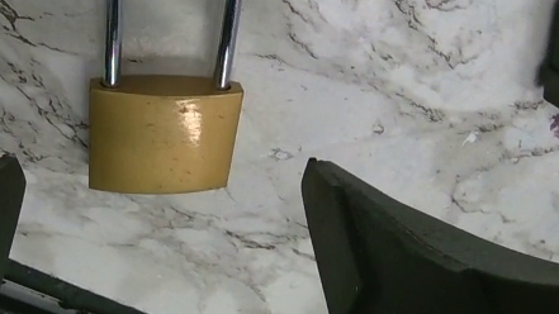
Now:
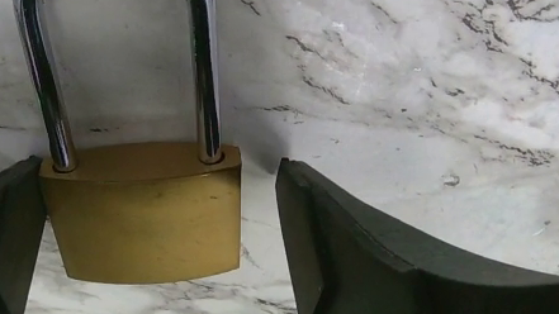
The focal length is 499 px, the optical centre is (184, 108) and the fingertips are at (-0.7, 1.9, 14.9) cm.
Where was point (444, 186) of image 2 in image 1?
[373, 134]
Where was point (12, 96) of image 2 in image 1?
[75, 24]
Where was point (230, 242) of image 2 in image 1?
[225, 160]
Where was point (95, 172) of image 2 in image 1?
[135, 89]
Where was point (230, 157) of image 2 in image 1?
[235, 87]
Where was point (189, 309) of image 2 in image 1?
[170, 239]
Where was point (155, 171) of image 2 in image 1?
[181, 92]
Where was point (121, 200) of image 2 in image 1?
[152, 112]
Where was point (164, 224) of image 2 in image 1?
[181, 137]
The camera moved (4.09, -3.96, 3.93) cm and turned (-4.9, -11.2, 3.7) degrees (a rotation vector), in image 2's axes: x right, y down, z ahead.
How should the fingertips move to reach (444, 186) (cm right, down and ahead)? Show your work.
In image 1: (373, 134)
Lens distortion: small
With the camera's turn undone = (373, 134) rotated by (4.9, 11.2, -3.7) degrees = (495, 75)
Shift in y = 75 - 186 = -111 px
Pixels from centre = 75 - 108 = -33 px
Depth = (focal length * move down - pixels from centre * move ahead) / shift = (499 * (-3.96) - (-33) * 3.93) / (-111) = (-1976.04 - (-129.69)) / (-111) = -1846.35 / (-111) = 16.6 cm
Right of the camera = (x - centre x) * depth / focal length = (444 - 184) * 16.6 / 499 = 8.6 cm
Down from the camera = (y - centre y) * depth / focal length = (186 - 108) * 16.6 / 499 = 2.6 cm
Offset = (right, down, depth) - fingertips = (8.6, 2.6, 16.6) - (-0.7, 1.9, 14.9) = (9.3, 0.7, 1.7) cm
Between the fingers? no
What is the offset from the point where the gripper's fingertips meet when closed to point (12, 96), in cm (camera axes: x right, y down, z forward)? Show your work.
In image 1: (75, 24)
Lens distortion: small
With the camera's turn undone = (75, 24) rotated by (4.9, 11.2, -3.7) degrees = (167, -14)
Shift in x = 167 - 12 = 155 px
Pixels from centre = 167 - 184 = -17 px
Depth = (focal length * move right - pixels from centre * move ahead) / shift = (499 * 4.09 - (-17) * 3.93) / 155 = (2040.91 - (-66.81)) / 155 = 2107.72 / 155 = 13.6 cm
Right of the camera = (x - centre x) * depth / focal length = (12 - 184) * 13.6 / 499 = -4.7 cm
Down from the camera = (y - centre y) * depth / focal length = (96 - 108) * 13.6 / 499 = -0.3 cm
Offset = (right, down, depth) - fingertips = (-4.7, -0.3, 13.6) - (-0.7, 1.9, 14.9) = (-4.0, -2.2, -1.3) cm
Between the fingers? no
